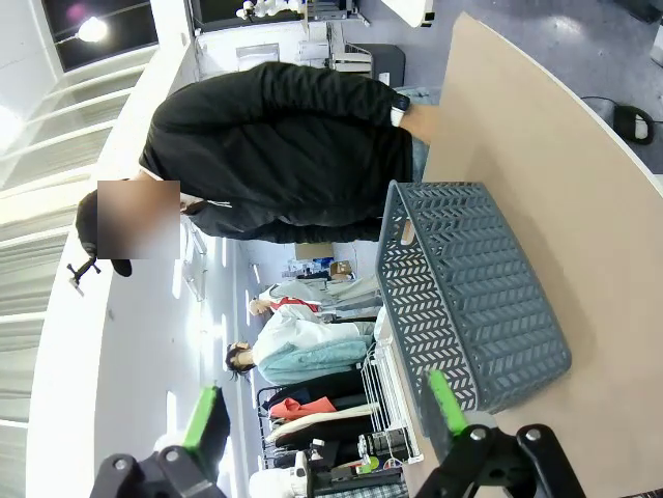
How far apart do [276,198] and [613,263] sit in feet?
2.238

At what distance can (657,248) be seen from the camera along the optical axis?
0.724 ft

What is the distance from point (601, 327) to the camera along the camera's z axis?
11.73 inches

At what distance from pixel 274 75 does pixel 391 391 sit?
0.931 meters

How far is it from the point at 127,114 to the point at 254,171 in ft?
9.835

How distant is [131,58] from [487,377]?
5.339 m

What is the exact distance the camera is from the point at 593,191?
29.6 centimetres

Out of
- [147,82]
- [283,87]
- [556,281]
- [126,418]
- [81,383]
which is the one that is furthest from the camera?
[147,82]

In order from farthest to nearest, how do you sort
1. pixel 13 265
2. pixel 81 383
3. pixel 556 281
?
pixel 13 265 → pixel 81 383 → pixel 556 281

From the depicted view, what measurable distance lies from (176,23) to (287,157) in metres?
4.344

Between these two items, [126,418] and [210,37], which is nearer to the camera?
[126,418]

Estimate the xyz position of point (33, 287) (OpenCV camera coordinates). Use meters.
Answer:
(-2.320, 0.244, 2.251)

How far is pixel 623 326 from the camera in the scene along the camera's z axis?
26.6 cm

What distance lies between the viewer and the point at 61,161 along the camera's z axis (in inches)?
114.54

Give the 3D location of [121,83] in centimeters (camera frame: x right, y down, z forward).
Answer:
(-256.7, -210.5, 373.3)

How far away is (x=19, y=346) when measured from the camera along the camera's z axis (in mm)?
1974

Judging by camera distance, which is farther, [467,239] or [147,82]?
[147,82]

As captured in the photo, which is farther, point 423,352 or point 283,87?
point 283,87

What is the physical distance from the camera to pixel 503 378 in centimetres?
33.2

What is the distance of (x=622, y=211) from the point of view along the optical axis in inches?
10.22

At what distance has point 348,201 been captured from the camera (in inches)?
33.61

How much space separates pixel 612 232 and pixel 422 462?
95.3cm

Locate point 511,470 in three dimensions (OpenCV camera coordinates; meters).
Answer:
(0.049, 0.058, 0.082)
